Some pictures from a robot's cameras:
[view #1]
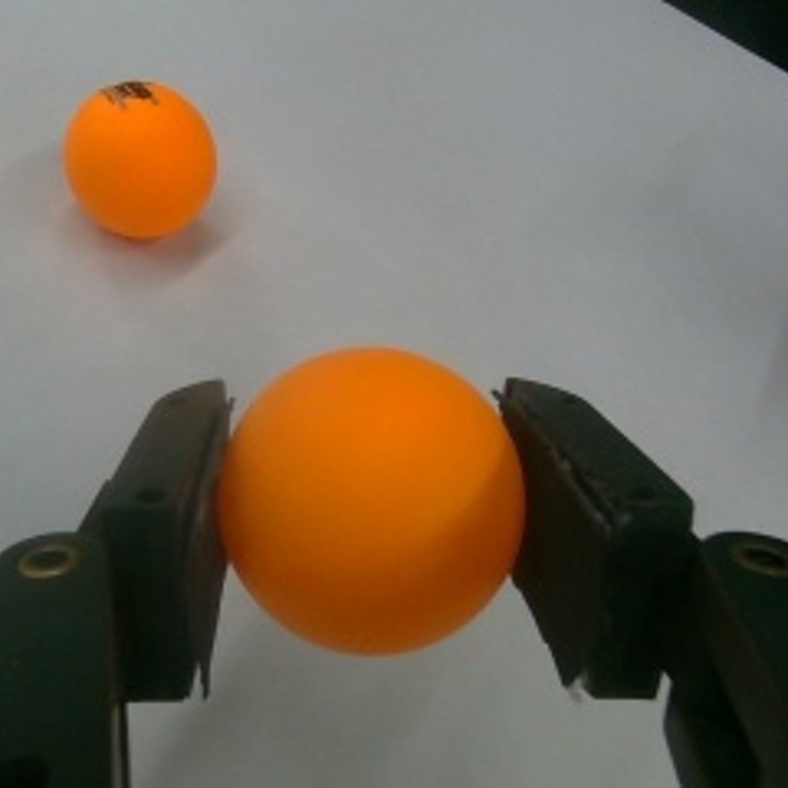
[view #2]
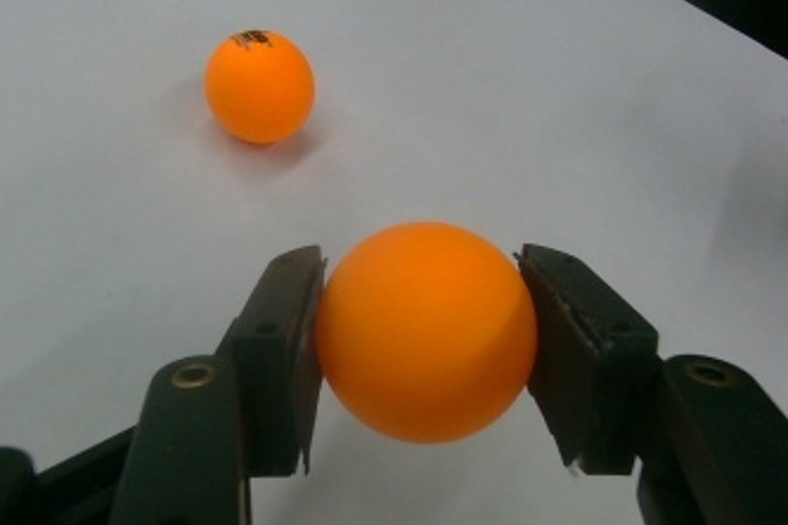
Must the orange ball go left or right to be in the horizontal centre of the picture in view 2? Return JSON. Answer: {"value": "right"}
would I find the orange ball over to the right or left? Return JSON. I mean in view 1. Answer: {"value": "left"}
